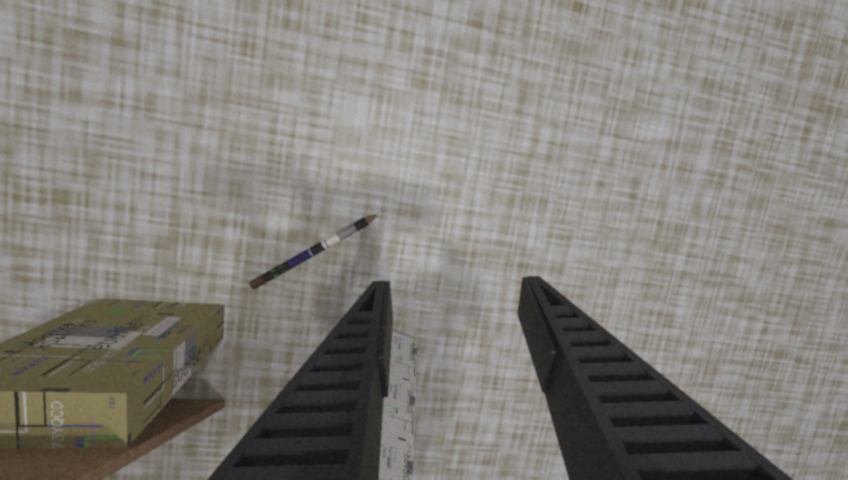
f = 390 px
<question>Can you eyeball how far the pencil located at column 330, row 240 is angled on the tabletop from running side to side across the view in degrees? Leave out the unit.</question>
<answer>29</answer>
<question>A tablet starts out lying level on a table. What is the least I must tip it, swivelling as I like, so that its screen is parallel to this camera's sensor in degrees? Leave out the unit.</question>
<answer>12</answer>
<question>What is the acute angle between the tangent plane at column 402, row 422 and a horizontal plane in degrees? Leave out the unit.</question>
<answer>70</answer>
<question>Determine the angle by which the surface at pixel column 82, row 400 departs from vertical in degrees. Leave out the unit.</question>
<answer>90</answer>
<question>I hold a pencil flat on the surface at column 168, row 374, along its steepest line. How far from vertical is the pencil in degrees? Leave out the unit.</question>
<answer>0</answer>
